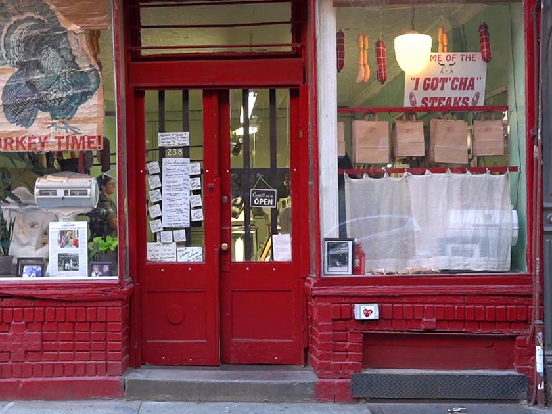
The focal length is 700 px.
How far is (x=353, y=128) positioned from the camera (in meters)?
6.19

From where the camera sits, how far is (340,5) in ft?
20.2

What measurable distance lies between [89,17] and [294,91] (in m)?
1.94

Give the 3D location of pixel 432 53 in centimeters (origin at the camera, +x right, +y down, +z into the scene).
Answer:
(138, -136, 629)

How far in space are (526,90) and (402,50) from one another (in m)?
1.10

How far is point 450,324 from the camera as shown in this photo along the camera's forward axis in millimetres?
6001

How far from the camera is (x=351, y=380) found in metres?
5.92

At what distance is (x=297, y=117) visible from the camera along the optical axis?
6.45 m

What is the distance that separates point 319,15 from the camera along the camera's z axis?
239 inches

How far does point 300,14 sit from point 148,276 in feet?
9.04

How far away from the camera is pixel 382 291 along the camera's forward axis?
5.97 m

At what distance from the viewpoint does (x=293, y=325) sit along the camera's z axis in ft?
21.0

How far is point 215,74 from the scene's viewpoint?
20.8ft

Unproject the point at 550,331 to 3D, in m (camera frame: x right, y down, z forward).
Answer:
(2.28, 1.04, 5.99)

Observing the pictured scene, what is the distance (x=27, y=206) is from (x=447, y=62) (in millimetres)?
3929

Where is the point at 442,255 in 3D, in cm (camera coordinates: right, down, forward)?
(144, 42, 616)

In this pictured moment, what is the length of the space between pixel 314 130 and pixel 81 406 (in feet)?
9.94

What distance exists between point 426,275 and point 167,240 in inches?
91.1
